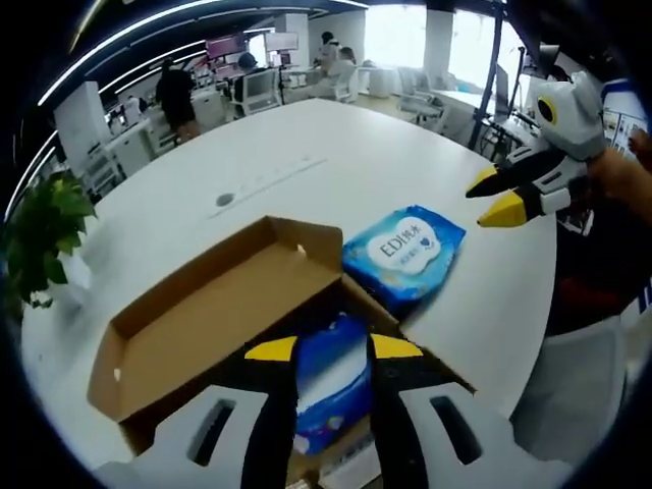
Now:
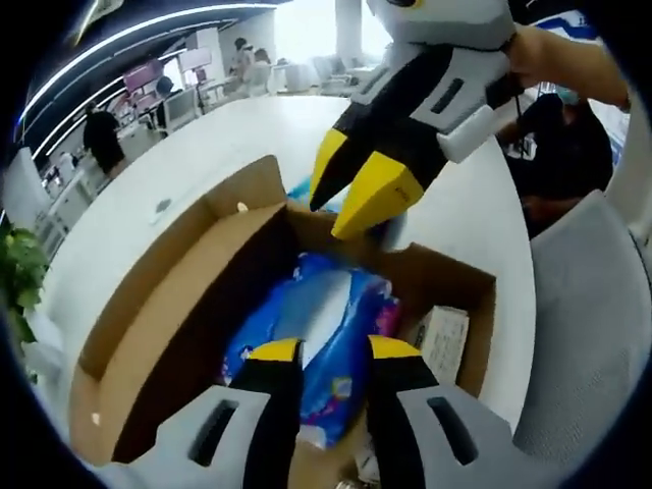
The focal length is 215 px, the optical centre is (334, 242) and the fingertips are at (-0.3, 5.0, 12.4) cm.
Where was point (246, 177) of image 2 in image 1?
[311, 231]
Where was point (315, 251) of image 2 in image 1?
[352, 315]
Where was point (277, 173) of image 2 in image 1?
[339, 247]
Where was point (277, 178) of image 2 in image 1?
[338, 251]
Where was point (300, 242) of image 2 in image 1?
[343, 306]
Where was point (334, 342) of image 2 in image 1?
[340, 394]
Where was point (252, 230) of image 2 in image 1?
[306, 293]
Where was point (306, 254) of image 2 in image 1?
[344, 314]
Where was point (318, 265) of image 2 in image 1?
[350, 327]
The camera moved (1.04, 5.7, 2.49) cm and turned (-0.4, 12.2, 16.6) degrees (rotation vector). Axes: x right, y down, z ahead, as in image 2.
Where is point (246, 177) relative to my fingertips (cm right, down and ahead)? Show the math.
In image 1: (311, 231)
Lens distortion: too large to triangulate
Estimated depth ≈ 17.2 cm
Right of the camera ≈ -7.7 cm
Down from the camera ≈ -5.7 cm
From the fingertips = (right, down, depth) - fingertips = (-7.7, -5.7, 17.2) - (-0.3, 5.0, 12.4) = (-7.4, -10.7, 4.8) cm
Between the fingers? no
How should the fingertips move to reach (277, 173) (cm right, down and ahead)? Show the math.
In image 1: (339, 247)
Lens distortion: small
With the camera's turn undone = (339, 247) rotated by (0.4, -12.2, -16.6) degrees = (294, 251)
Shift in y = 251 - 173 = 78 px
Pixels from centre = 251 - 242 = 9 px
Depth = (focal length · move down - pixels from centre · move ahead) / shift = (215 · 5.7 - 9 · 2.49) / 78 = (1225.5 - 22.41) / 78 = 1203.09 / 78 = 15.4 cm
Right of the camera ≈ -4.3 cm
Down from the camera ≈ -5.3 cm
From the fingertips = (right, down, depth) - fingertips = (-4.3, -5.3, 15.4) - (-0.3, 5.0, 12.4) = (-4.0, -10.3, 3.0) cm
Between the fingers? no
